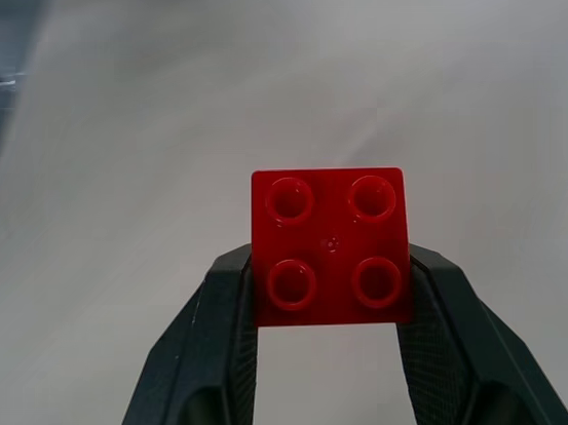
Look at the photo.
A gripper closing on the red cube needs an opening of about 0.032 m.
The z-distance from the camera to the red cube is 0.081 m.
